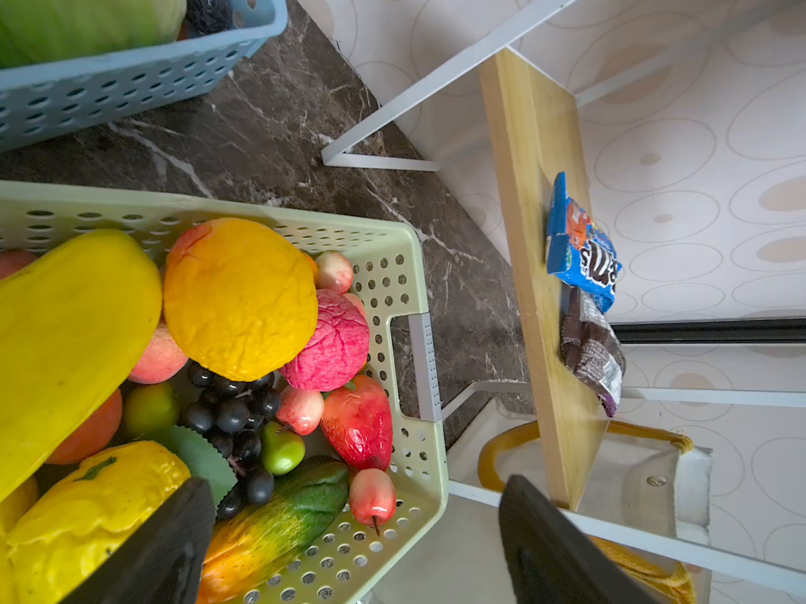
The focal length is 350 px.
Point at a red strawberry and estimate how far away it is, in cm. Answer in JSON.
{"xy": [355, 424], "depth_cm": 25.4}
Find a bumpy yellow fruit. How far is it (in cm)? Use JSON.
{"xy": [95, 508], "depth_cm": 12.5}
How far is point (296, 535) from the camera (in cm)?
21.2
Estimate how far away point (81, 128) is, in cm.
18.8
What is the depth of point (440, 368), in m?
0.428
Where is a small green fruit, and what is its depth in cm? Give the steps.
Location: (283, 447)
Opposite edges: (262, 448), (305, 448)
Size in the image = 305 - 262 = 43 px
Physical size: about 2.9 cm
Distance = focal length * physical size / size in the image = 350 * 2.9 / 43 = 23.6 cm
